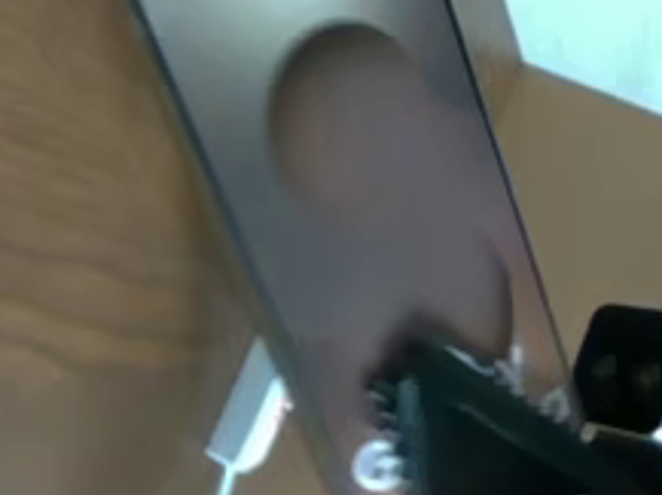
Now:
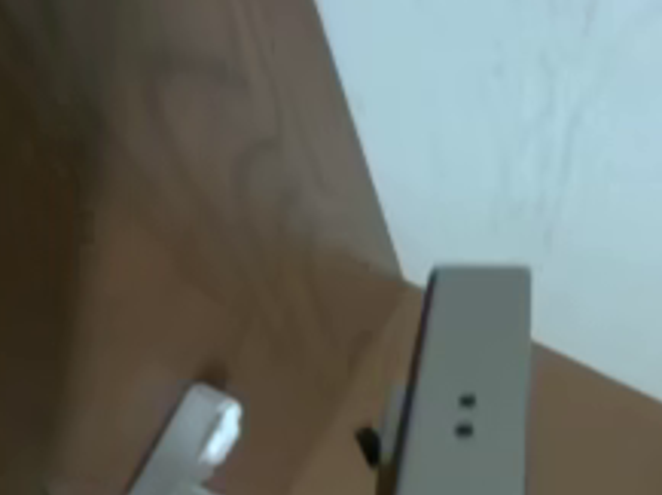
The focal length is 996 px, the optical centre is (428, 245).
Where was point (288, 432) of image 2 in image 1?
hidden
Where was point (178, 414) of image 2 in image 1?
hidden
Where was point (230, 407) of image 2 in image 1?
hidden
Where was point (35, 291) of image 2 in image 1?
hidden
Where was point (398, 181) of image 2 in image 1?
out of view
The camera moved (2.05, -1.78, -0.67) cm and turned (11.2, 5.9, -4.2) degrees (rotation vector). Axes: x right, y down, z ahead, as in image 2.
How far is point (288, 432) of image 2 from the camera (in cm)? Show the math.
In image 1: hidden, so can't triangulate
Depth by eye: about 93.3 cm
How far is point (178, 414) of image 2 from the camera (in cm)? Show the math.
In image 1: hidden, so can't triangulate
Depth by eye: about 63.9 cm
